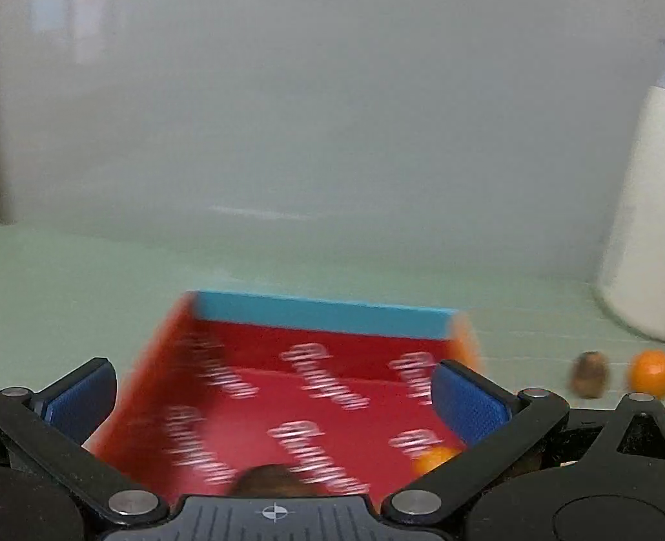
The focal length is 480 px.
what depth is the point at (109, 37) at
44.3 cm.
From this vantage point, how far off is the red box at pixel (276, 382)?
30.5 cm.
